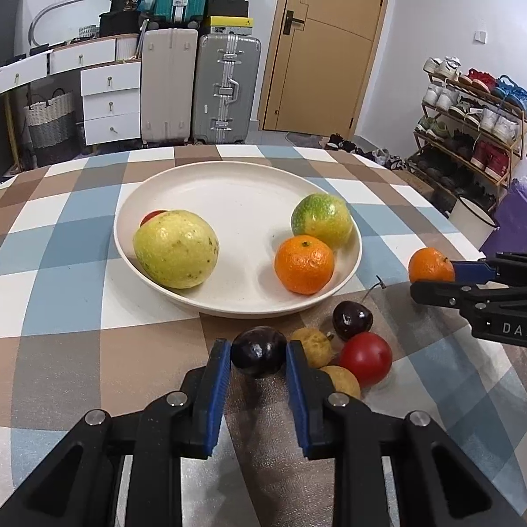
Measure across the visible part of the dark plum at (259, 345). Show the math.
True span ≈ 2.5 cm
Edge pixels: (259, 326), (259, 378)
Span in the image = 378 - 326 = 52 px
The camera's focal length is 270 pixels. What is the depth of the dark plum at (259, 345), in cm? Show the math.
Distance = focal length · true span / span in the image = 270 · 2.5 / 52 = 13.0 cm
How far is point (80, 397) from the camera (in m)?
0.135
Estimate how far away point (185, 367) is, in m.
0.170
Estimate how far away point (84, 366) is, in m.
0.151
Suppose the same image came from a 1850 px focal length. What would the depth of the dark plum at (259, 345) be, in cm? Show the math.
Distance = focal length · true span / span in the image = 1850 · 2.5 / 52 = 88.9 cm
